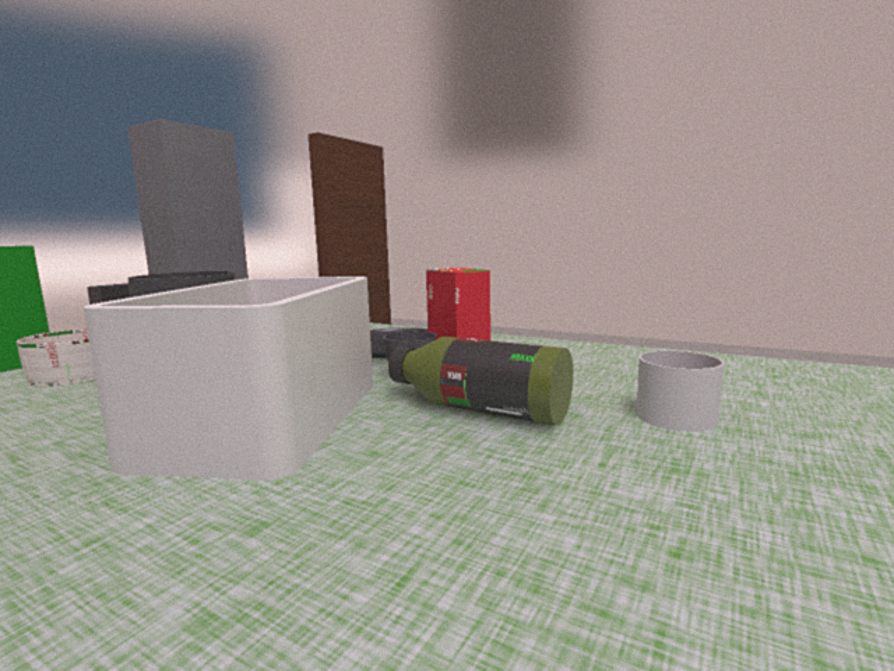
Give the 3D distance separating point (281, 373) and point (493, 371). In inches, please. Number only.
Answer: 5.6
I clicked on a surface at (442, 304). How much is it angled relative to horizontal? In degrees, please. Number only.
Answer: 90
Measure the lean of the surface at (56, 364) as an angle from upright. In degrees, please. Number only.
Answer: 2
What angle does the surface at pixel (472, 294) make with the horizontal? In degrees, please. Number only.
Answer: 90
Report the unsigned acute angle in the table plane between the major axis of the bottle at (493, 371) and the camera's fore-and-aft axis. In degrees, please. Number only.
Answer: 59
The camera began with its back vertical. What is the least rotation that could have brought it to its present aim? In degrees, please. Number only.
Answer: 11
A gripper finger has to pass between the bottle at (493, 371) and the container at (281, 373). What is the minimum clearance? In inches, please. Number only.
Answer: 1.0
